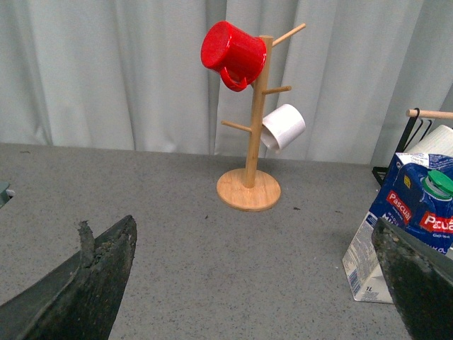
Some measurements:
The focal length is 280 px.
Query: Tell me how far into the scene the wooden mug tree sits, measured from the camera. Measure in cm. No need to be exact.
Result: 57 centimeters, roughly.
Query: Let me know the length of the cup at (x=284, y=124). Measure in cm. No need to be exact.
Result: 9 centimeters or so.
Query: how wide would u say the cup at (x=284, y=124) is
Measure in cm. No need to be exact.
Result: Maybe 6 centimeters.
Query: Do you know how wide the red mug is, in cm? No need to be exact.
Result: I'd estimate 9 centimeters.
Query: Say the depth of the red mug. Measure in cm. No need to be exact.
Result: It's about 38 centimeters away.
Query: Give an estimate of the distance between the wooden mug tree at (x=248, y=189) and the red mug at (x=233, y=53). Measure in cm. No need to be exact.
Result: 28 centimeters or so.
